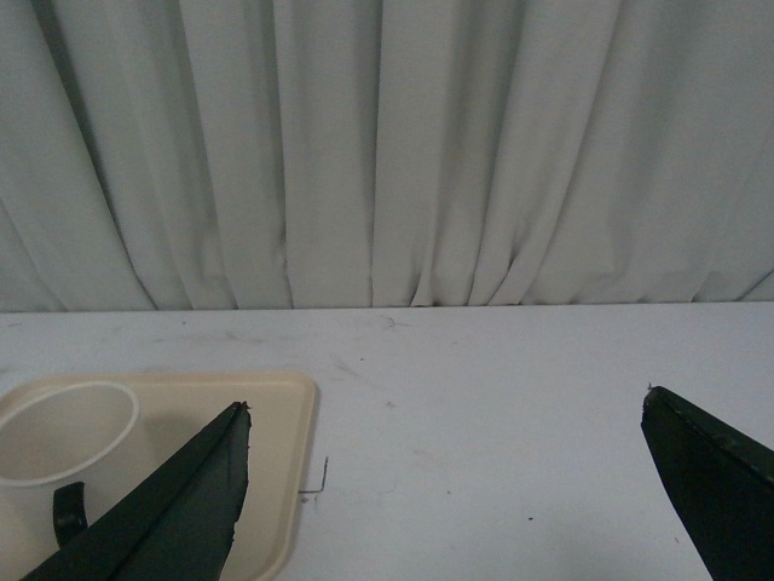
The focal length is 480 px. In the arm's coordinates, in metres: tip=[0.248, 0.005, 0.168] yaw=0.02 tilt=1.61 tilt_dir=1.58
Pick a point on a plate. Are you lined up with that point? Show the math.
Plate: at (288, 406)
Where the gripper would land if it went straight down: below the image
Offset right in the image ≈ -0.111 m
Offset up in the image ≈ 0.296 m
Image right, in the arm's axes = (cos(yaw), sin(yaw)) = (cos(0.02), sin(0.02)) = (1.000, 0.020)
Image up, in the arm's axes = (-sin(yaw), cos(yaw)) = (-0.020, 1.000)
Move = offset right × image right + offset up × image up = -0.111 × (1.000, 0.020) + 0.296 × (-0.020, 1.000) = (-0.117, 0.294) m
Target = tip + move = (0.248, 0.005) + (-0.117, 0.294) = (0.131, 0.299) m
Length of the move = √((-0.117)² + 0.294²) = 0.316 m
Lined up (within 0.02 m)? 0.316 ≥ 0.02, so no
